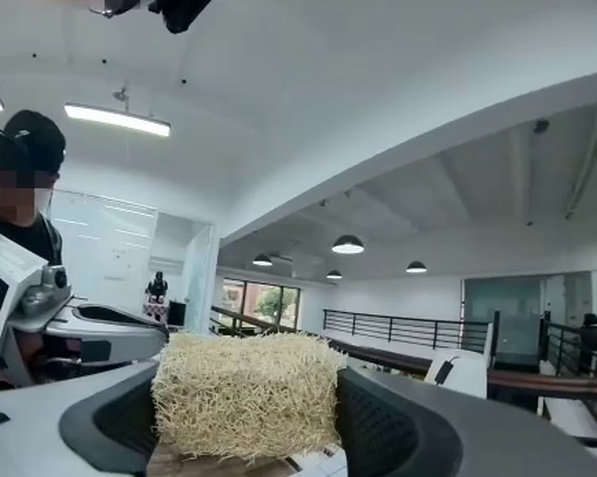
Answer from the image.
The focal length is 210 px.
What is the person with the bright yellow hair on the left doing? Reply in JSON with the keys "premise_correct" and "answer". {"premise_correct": false, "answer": "The person on the left has dark hair or dark headwear, not bright yellow. They seem to be standing beside some white and grey equipment."}
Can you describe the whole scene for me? This is a bright indoor space with white walls, dome-shaped hanging lamps and dark railings in the background. In the foreground, a grey and black gripper has a pale, shaggy block between its jaws. A person in dark clothing stands at the left beside white and grey equipment.
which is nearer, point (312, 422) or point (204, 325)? point (312, 422)
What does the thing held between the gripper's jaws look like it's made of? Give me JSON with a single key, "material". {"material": "straw-like or finely shredded fibres, pale yellow in colour"}
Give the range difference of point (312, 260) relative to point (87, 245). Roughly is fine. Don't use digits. four hundred forty-one centimetres
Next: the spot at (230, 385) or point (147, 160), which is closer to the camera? the spot at (230, 385)
